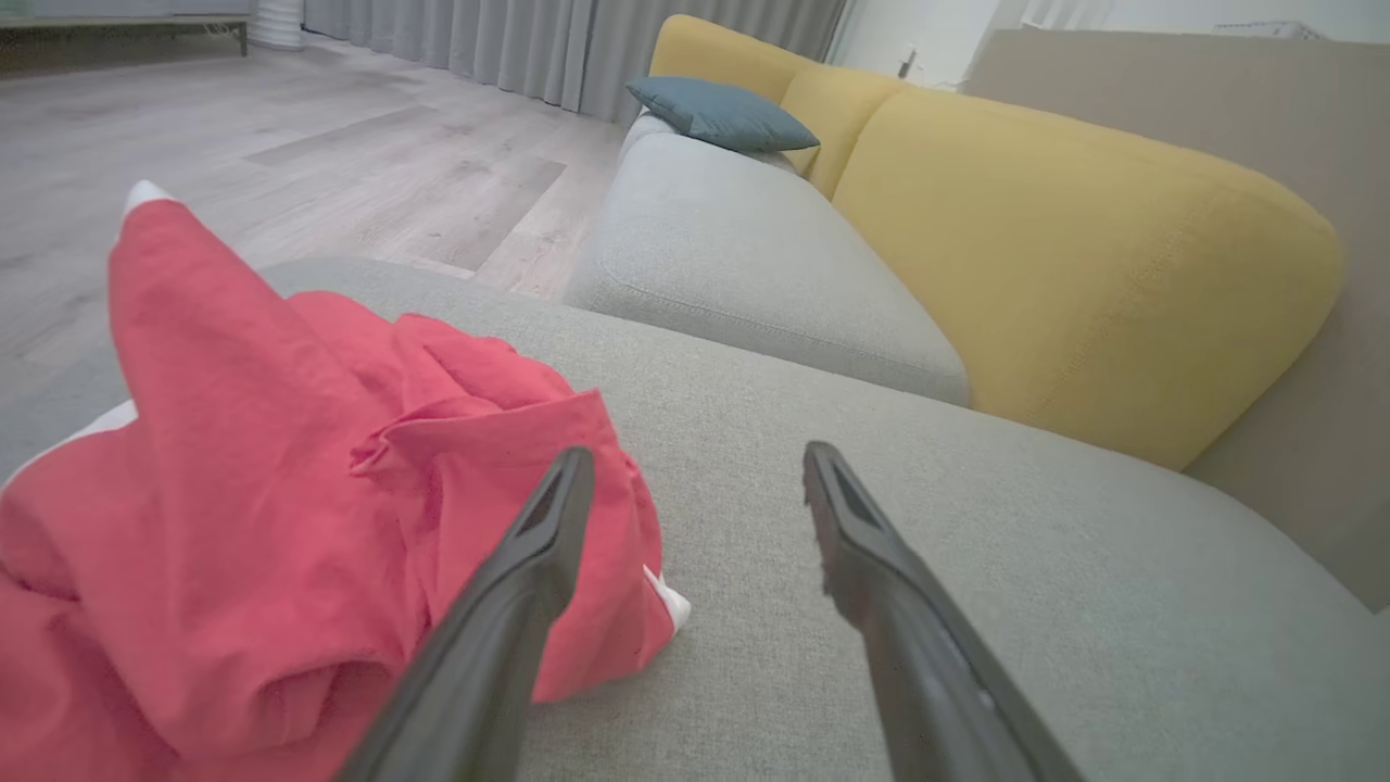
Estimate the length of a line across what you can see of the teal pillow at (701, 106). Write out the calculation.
True span ≈ 65.1 cm
Endpoints: (627, 83), (817, 144)
Span in pixels = √((817 − 627)² + (144 − 83)²) = 200 px
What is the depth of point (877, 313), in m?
0.730
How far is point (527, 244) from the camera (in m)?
1.449
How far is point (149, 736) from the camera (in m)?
0.131
